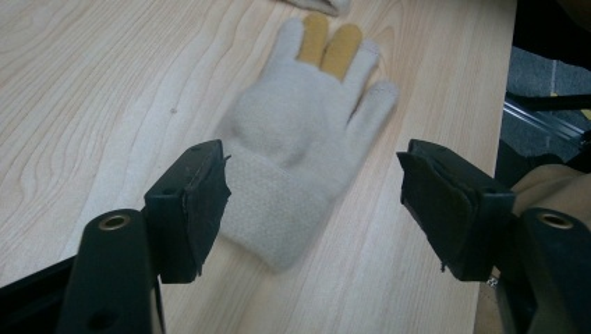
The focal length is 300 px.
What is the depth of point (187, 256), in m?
0.077
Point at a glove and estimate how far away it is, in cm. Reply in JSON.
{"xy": [298, 128], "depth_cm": 18.6}
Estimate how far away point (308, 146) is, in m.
0.192
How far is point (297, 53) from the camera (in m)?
0.221
